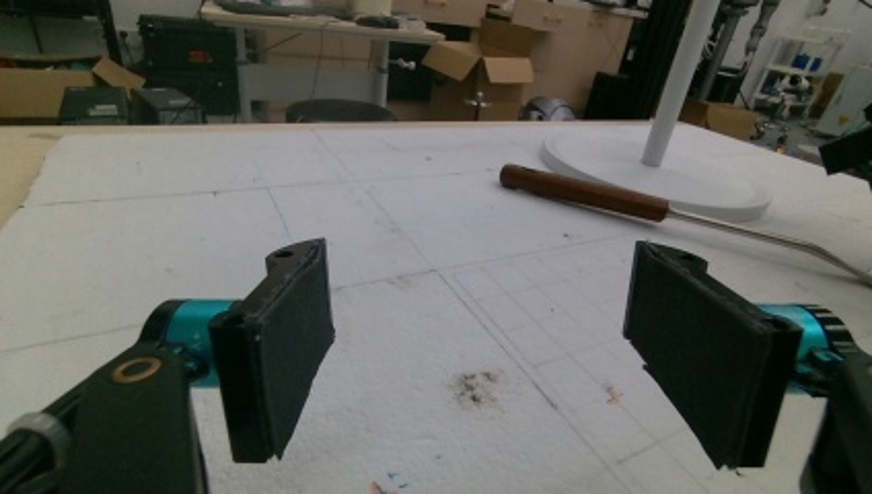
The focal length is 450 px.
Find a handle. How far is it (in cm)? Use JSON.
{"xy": [552, 186], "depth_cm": 34.0}
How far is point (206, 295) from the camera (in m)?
0.19
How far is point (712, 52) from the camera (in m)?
3.03
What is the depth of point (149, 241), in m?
0.23
